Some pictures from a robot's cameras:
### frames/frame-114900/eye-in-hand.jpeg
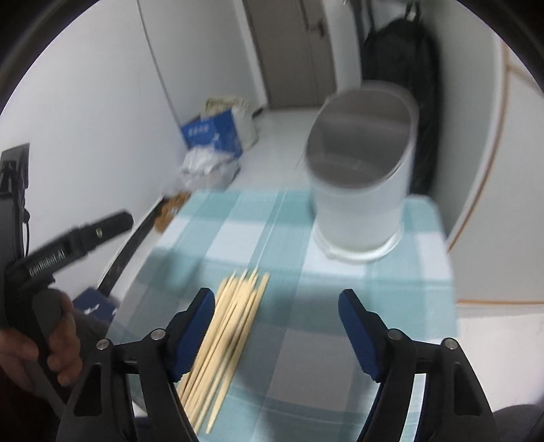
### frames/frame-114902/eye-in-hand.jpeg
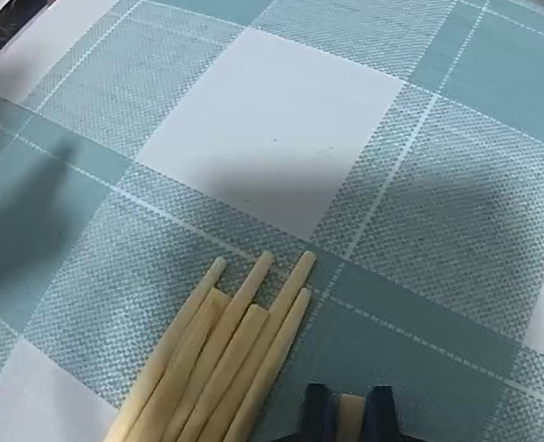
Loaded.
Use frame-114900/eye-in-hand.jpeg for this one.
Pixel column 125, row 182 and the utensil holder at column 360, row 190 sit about 1159 mm from each other.
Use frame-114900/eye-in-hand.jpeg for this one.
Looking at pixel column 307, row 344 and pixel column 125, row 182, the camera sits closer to pixel column 307, row 344.
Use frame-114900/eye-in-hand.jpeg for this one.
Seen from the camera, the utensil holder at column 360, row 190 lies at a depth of 156 mm.
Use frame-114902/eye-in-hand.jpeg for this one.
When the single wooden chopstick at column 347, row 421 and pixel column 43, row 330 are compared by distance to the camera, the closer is the single wooden chopstick at column 347, row 421.
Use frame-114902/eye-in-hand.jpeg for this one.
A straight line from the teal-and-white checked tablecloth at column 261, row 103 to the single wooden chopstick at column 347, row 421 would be 106 mm long.
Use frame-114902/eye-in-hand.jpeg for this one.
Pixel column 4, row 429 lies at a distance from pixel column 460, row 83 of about 191 mm.
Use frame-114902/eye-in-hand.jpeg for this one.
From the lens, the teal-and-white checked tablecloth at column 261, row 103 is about 162 mm away.
